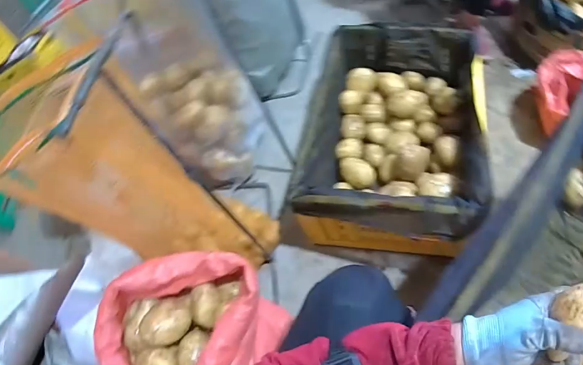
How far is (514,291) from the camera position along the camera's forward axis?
0.540 meters

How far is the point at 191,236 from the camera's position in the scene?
0.978 meters

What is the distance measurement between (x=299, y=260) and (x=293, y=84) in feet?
2.110

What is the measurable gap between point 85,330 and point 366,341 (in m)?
0.664

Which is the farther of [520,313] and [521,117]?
[521,117]

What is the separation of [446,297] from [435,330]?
12.1cm

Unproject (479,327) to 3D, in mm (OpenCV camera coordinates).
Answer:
(171, 127, 300)

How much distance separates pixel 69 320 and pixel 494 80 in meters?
1.345

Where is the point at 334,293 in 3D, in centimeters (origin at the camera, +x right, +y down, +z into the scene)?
(5.2, 13.8, 46.2)

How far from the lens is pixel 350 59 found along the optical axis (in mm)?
1057

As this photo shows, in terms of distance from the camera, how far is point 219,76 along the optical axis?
3.270 ft

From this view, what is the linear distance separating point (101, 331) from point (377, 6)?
143.7 centimetres

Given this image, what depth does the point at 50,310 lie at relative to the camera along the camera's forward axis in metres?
0.646

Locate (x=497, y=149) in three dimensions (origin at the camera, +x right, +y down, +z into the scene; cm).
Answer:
(56.8, -11.6, 97.1)

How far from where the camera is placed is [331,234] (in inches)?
34.46

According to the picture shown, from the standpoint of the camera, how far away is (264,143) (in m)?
1.127

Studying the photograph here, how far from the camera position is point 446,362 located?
0.293m

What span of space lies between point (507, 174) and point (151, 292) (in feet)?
2.925

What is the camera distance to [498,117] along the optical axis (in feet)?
3.350
